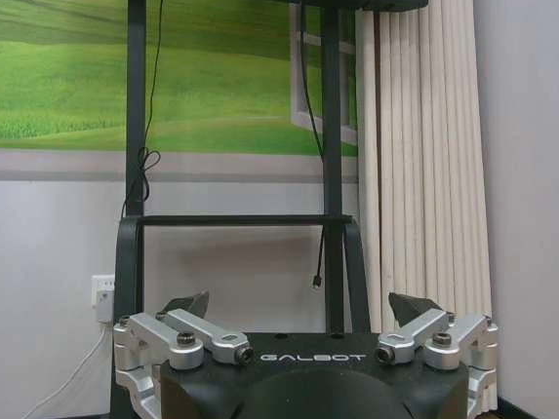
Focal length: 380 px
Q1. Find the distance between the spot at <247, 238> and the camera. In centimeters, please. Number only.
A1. 112.1

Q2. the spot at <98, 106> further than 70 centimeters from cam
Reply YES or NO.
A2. YES

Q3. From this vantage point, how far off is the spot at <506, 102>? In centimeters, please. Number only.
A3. 106.4

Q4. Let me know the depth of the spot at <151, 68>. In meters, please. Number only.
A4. 1.082

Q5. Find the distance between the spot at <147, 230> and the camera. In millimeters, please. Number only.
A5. 1065

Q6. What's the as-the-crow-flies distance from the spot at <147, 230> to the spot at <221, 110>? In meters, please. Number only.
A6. 0.405

